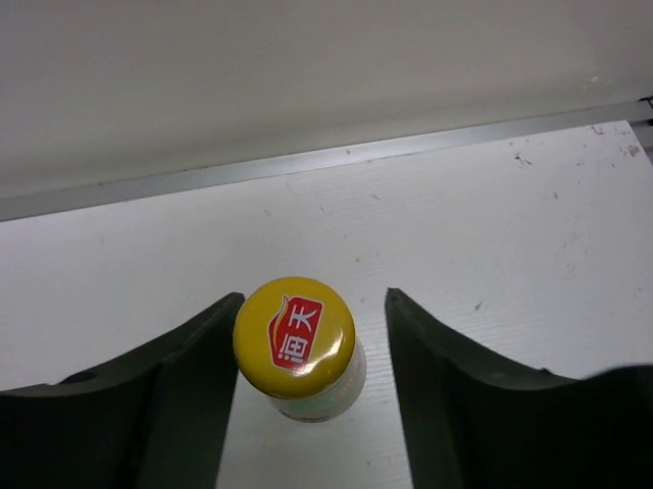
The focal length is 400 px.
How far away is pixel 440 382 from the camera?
7.6 cm

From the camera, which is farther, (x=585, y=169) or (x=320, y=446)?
(x=585, y=169)

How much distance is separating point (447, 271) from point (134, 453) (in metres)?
0.275

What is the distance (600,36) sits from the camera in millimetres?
299

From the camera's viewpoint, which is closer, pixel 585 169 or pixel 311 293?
pixel 311 293

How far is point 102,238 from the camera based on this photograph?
1.052ft

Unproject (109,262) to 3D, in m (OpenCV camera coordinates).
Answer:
(-0.172, 0.011, 0.313)

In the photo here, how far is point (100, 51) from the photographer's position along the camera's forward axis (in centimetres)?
23.6

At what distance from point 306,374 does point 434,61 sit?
0.271m

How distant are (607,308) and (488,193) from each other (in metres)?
0.125

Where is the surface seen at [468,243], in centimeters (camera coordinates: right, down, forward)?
(11.1, -0.3, 31.8)

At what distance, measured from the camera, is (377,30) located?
0.259 meters

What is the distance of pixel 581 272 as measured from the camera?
0.309m

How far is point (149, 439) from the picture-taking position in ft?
0.231

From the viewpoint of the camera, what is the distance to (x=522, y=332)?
29.3 centimetres

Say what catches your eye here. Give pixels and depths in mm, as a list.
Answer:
- yellow cap (294, 337): 104 mm

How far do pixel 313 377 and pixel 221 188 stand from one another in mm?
264
